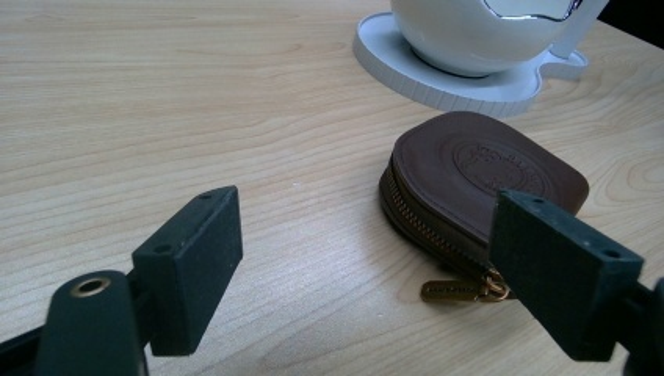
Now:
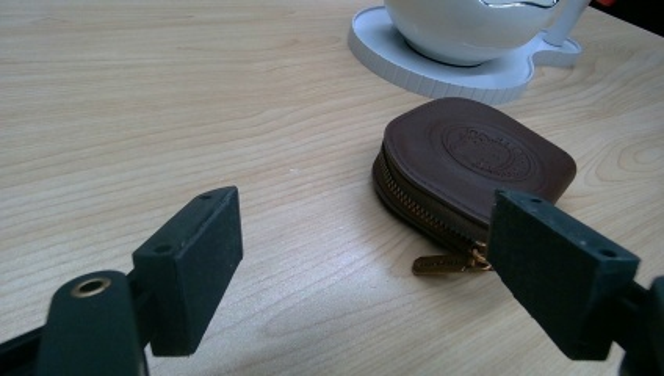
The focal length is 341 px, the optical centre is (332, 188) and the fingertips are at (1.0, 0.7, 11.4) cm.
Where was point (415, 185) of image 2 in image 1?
[426, 206]
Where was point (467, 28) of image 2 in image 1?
[476, 39]
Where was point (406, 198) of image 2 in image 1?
[415, 219]
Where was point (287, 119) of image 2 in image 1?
[290, 129]
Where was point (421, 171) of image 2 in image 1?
[432, 192]
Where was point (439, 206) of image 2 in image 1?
[450, 229]
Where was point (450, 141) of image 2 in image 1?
[461, 159]
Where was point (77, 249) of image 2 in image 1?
[64, 269]
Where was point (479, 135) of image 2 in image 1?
[491, 153]
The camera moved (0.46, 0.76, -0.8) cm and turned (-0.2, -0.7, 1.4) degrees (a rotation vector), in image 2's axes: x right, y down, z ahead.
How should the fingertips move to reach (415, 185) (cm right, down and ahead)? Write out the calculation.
Match in image 1: (426, 206)
Lens distortion: small
Corrected for the turn = (426, 206) rotated by (0.2, 0.7, -1.4) degrees = (431, 203)
Disparity in y = 203 − 185 = 18 px
Pixels from centre = 203 − 188 = 15 px
Depth = (focal length × move down − pixels from centre × move ahead) / disparity = (341 × 0.76 − 15 × (-0.8)) / 18 = (259.16 − (-12)) / 18 = 271.16 / 18 = 15.1 cm
Right of the camera = (x − centre x) × depth / focal length = (415 − 332) × 15.1 / 341 = 3.7 cm
Down from the camera = (y − centre y) × depth / focal length = (185 − 188) × 15.1 / 341 = -0.1 cm
Offset = (right, down, depth) − fingertips = (3.7, -0.1, 15.1) − (1.0, 0.7, 11.4) = (2.7, -0.8, 3.7) cm
Is that point where the fingertips would close? no
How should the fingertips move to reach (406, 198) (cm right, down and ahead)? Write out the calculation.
Match in image 1: (415, 219)
Lens distortion: small
Corrected for the turn = (415, 219) rotated by (0.2, 0.7, -1.4) degrees = (420, 216)
Disparity in y = 216 − 198 = 18 px
Pixels from centre = 216 − 188 = 28 px
Depth = (focal length × move down − pixels from centre × move ahead) / disparity = (341 × 0.76 − 28 × (-0.8)) / 18 = (259.16 − (-22.4)) / 18 = 281.56 / 18 = 15.6 cm
Right of the camera = (x − centre x) × depth / focal length = (406 − 332) × 15.6 / 341 = 3.4 cm
Down from the camera = (y − centre y) × depth / focal length = (198 − 188) × 15.6 / 341 = 0.5 cm
Offset = (right, down, depth) − fingertips = (3.4, 0.5, 15.6) − (1.0, 0.7, 11.4) = (2.4, -0.2, 4.2) cm
Is that point where the fingertips would close? no
